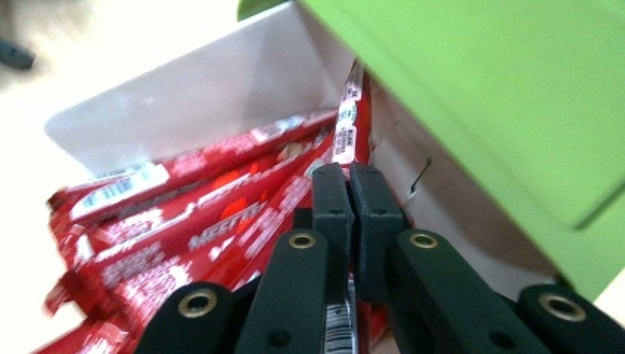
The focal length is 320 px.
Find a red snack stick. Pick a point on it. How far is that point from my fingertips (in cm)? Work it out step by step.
Where the fingertips would meet: at (337, 195), depth ≈ 11.2 cm
Red snack stick: at (201, 164), depth ≈ 14.1 cm
Forward = object depth - fingertip depth = 14.1 - 11.2 = 2.9 cm
Right of the fingertips ≈ -5.8 cm
Down from the fingertips ≈ -1.2 cm
Total distance = √(forward² + right² + down²) = √(2.9² + (-5.8)² + (-1.2)²) = 6.6 cm
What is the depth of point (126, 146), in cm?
13.9
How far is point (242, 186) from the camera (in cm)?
14.5
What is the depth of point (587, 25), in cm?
12.3
